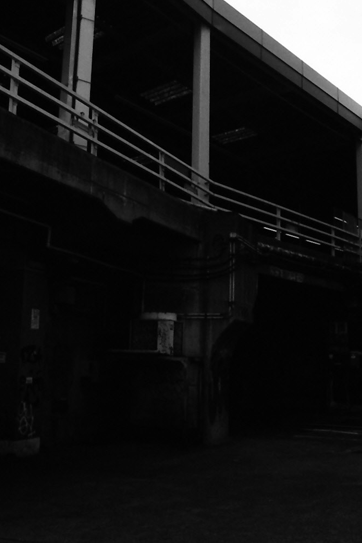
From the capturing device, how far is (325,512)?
29.1 ft

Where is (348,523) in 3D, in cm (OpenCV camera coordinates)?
(191, 284, 822)

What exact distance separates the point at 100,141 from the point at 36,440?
31.7 ft

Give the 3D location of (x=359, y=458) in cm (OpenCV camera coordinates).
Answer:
(334, 348, 1348)

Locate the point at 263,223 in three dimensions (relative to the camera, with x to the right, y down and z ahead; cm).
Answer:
(205, -120, 1742)

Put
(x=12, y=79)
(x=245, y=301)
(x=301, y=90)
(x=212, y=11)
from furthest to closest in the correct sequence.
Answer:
(x=301, y=90)
(x=212, y=11)
(x=245, y=301)
(x=12, y=79)

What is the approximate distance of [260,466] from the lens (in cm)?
1261

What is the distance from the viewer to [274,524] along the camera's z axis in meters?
8.26

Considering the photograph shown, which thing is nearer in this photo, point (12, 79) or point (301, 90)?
point (12, 79)

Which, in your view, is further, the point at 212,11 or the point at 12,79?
the point at 212,11

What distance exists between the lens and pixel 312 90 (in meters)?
22.5

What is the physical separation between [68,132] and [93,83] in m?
8.69

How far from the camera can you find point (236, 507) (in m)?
9.30

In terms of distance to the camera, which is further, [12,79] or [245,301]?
[245,301]

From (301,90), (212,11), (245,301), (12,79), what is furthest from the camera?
(301,90)

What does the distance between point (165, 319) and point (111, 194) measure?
3.79 metres

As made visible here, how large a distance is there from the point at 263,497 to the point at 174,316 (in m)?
5.62

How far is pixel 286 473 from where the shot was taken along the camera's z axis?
466 inches

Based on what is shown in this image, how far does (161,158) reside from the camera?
49.3 ft

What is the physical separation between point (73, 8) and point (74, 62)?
1.23 metres

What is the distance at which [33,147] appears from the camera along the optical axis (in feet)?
33.4

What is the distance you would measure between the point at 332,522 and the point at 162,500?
7.98 feet

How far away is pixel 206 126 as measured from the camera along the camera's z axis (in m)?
17.8
